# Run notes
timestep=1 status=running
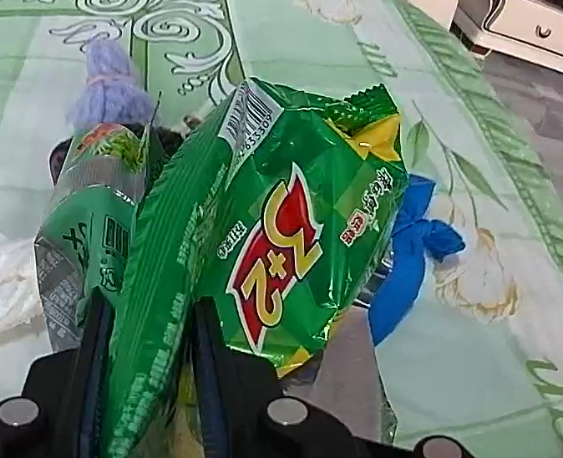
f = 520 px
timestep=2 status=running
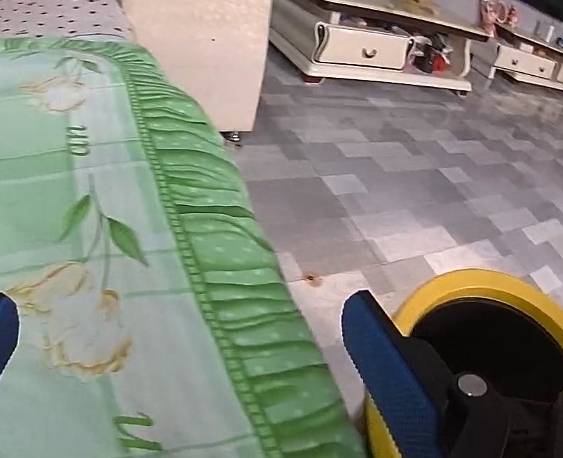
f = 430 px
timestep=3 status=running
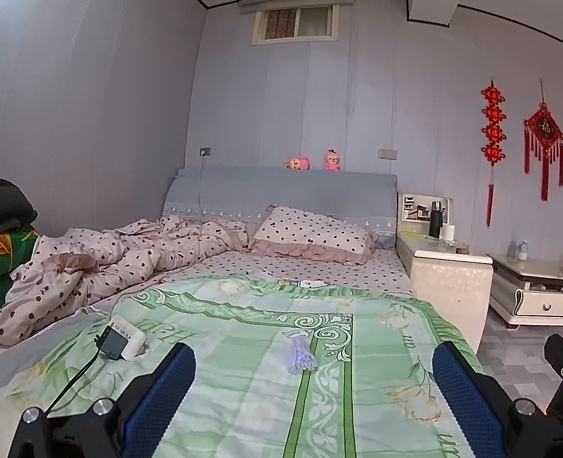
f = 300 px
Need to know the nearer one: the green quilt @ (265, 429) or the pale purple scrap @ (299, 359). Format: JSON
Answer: {"answer": "green quilt"}
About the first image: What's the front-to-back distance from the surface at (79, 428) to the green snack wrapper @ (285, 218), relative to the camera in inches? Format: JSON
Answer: {"answer_in": 3.0}
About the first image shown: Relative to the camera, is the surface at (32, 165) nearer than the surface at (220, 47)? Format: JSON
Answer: {"answer": true}
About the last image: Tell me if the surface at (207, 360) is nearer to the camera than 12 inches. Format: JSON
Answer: {"answer": false}
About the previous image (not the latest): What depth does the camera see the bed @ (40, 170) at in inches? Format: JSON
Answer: {"answer_in": 15.3}
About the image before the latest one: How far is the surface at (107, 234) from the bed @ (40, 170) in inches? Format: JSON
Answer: {"answer_in": 5.0}
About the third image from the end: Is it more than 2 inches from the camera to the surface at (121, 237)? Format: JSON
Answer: {"answer": true}
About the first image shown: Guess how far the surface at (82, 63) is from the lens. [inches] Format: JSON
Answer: {"answer_in": 15.7}
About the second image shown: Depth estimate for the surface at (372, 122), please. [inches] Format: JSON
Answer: {"answer_in": 73.3}
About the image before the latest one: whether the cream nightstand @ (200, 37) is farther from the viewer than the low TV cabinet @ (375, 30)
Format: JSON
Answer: {"answer": false}
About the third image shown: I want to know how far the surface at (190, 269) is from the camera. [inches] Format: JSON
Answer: {"answer_in": 57.0}
